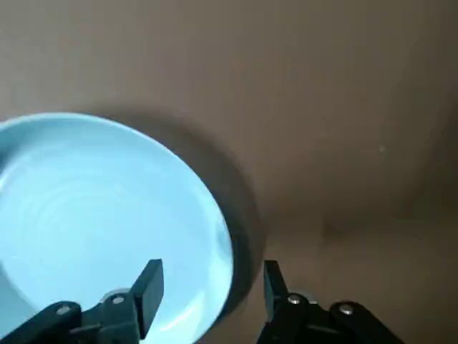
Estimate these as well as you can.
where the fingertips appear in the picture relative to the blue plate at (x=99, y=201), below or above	Below.
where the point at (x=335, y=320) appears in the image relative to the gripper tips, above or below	Below.
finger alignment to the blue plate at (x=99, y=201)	0.08 meters left, 0.03 meters up.
